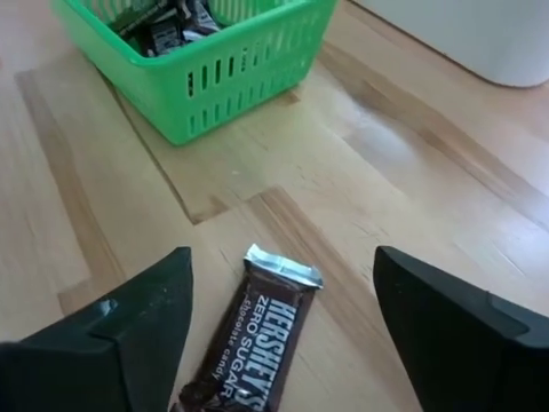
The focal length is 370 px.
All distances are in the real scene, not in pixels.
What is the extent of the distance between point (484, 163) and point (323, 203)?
0.086 m

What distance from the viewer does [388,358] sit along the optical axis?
0.128 meters

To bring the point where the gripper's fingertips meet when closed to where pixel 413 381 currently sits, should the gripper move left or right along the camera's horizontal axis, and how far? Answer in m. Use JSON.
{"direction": "right", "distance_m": 0.027}

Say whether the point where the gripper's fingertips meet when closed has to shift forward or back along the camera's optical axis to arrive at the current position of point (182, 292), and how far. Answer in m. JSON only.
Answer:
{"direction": "back", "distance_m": 0.019}

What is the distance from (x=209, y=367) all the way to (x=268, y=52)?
0.436 ft

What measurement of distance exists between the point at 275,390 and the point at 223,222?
69mm

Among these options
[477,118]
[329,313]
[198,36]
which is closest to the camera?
[329,313]

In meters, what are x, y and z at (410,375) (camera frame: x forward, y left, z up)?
(0.090, -0.032, -0.041)

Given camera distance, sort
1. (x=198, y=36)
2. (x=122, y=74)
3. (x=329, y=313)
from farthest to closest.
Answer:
(x=198, y=36), (x=122, y=74), (x=329, y=313)

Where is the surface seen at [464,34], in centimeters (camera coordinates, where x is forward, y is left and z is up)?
(21.9, -11.1, 10.0)

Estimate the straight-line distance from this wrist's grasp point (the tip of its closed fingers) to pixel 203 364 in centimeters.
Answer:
4.7

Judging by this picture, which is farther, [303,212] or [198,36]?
[198,36]

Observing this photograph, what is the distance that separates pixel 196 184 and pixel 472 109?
15.8 cm

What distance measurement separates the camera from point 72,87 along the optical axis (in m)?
0.208

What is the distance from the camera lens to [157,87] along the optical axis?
0.452 feet

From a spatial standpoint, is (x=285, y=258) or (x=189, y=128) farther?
(x=189, y=128)

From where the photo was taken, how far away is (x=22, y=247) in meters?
0.146

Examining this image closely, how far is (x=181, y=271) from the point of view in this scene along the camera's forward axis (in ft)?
0.292

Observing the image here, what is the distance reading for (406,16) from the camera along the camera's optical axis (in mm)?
245

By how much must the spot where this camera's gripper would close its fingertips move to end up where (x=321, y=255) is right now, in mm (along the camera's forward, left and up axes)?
(41, -13, -2)

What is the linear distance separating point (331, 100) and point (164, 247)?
123 millimetres

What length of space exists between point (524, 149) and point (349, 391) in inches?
6.03

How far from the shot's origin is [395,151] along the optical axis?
187 mm

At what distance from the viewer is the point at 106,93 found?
20.6 centimetres

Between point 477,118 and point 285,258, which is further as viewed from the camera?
point 477,118

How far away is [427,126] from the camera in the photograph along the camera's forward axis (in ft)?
0.654

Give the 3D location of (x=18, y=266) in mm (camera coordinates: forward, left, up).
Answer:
(141, 100, -24)
